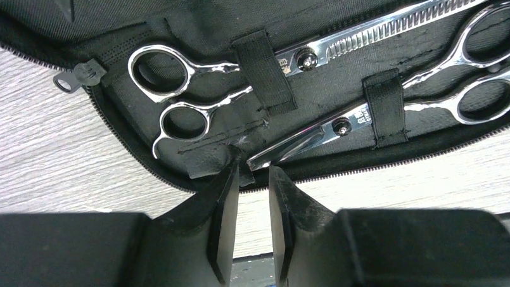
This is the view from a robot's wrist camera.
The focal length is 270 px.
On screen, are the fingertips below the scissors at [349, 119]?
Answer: Yes.
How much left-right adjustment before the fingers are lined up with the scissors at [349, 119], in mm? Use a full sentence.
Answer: The left/right displacement of the scissors at [349, 119] relative to the tool tip is 48 mm right.
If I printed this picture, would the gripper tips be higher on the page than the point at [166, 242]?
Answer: Yes.
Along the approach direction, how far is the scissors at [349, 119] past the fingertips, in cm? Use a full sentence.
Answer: Along the gripper's pointing direction, the scissors at [349, 119] lies ahead of the fingertips by 1 cm.
